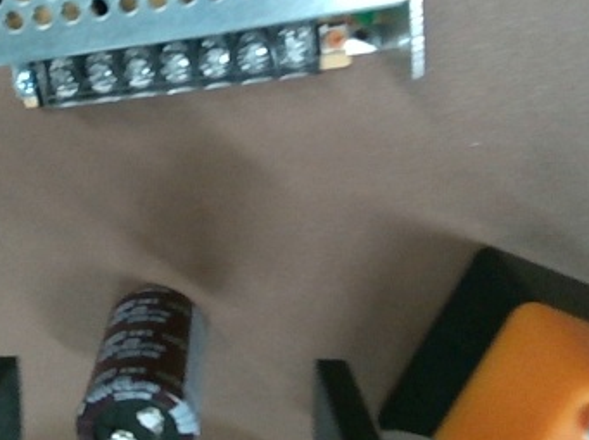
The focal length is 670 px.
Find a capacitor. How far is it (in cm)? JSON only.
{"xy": [145, 382], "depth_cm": 15.4}
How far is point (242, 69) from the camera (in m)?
0.156
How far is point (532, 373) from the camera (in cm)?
14.7
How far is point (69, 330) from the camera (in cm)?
20.4
